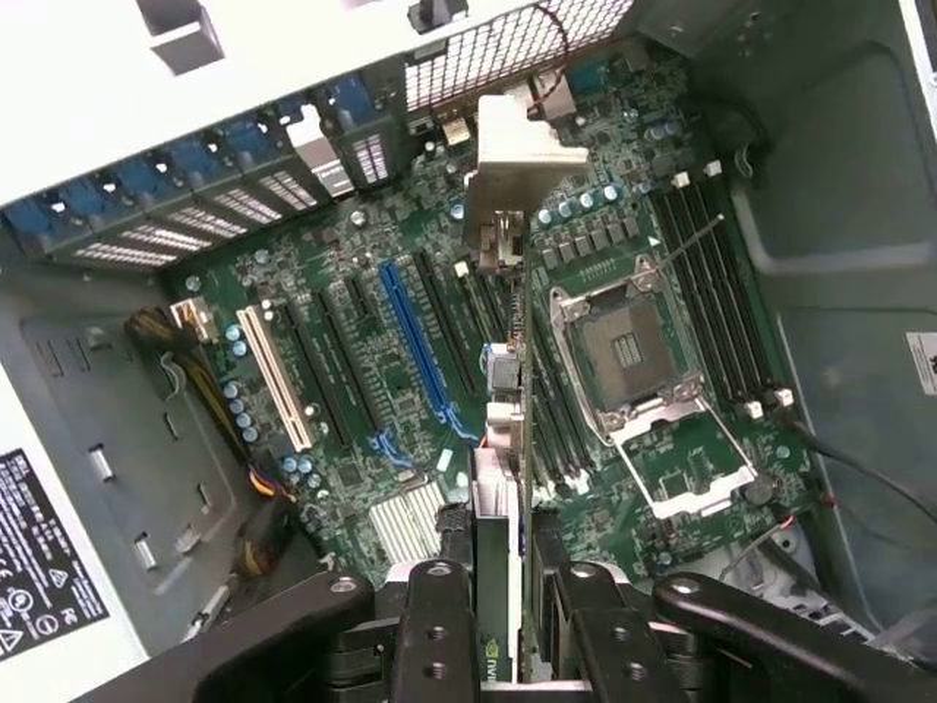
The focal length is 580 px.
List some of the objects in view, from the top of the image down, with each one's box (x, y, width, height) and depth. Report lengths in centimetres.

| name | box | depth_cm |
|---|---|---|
| green motherboard | [170, 51, 641, 532] | 33.5 |
| black RAM slot | [698, 179, 78, 211] | 34.1 |
| black RAM slot | [681, 185, 80, 212] | 34.9 |
| black RAM slot | [666, 192, 81, 211] | 34.8 |
| black RAM slot | [652, 195, 80, 205] | 35.3 |
| black RAM slot | [413, 250, 66, 144] | 32.5 |
| blue PCIe slot | [379, 261, 98, 183] | 33.4 |
| black RAM slot | [344, 275, 29, 44] | 32.7 |
| black RAM slot | [312, 291, 72, 143] | 33.4 |
| black RAM slot | [280, 302, 73, 146] | 32.6 |
| white PCI slot | [237, 306, 76, 145] | 32.1 |
| black cable bundle | [124, 308, 125, 155] | 26.1 |
| black RAM slot | [530, 313, 61, 156] | 34.4 |
| black cable bundle | [776, 410, 161, 114] | 33.9 |
| silver heatsink | [369, 482, 76, 82] | 34.3 |

